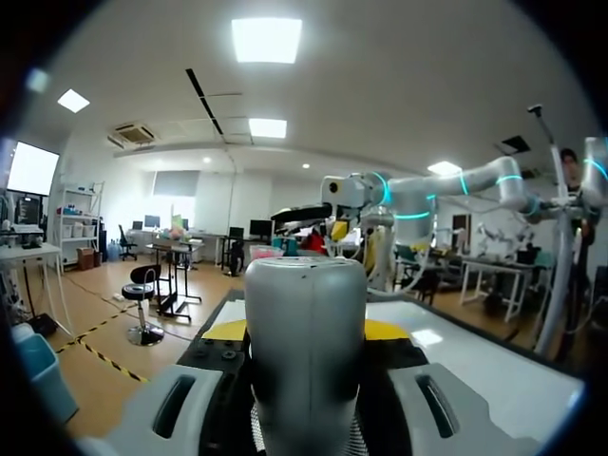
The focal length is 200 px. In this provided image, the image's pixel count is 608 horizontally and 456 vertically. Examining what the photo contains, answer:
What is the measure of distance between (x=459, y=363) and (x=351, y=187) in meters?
0.429

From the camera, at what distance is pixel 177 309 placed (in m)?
1.773

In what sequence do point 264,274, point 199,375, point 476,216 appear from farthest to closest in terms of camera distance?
point 476,216
point 264,274
point 199,375

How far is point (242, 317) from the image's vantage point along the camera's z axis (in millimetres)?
433

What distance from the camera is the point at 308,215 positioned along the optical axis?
446 millimetres

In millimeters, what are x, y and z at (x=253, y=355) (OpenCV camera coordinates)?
(-25, 54, 76)

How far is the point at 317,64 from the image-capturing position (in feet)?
4.785

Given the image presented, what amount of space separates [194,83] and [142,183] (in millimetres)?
3870

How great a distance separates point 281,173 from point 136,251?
4.304 m

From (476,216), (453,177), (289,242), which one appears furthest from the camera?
(476,216)

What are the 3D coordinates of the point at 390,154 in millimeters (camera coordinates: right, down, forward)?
(1606, -1577, 3478)

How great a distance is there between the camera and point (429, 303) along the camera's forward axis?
1.930 meters

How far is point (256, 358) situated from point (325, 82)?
7.963 ft

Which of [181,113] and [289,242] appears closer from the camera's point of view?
[289,242]

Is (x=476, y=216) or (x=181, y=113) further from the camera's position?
(x=476, y=216)

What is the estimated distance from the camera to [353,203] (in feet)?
1.392

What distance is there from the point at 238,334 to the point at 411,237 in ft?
1.629

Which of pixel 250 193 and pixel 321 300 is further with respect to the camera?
pixel 250 193

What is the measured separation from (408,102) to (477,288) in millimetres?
3317

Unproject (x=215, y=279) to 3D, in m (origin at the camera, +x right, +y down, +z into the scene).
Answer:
(-1.681, 0.806, 3.289)

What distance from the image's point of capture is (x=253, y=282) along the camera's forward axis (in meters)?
0.077

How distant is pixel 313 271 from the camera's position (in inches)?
2.85

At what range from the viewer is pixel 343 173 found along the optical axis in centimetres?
470.4
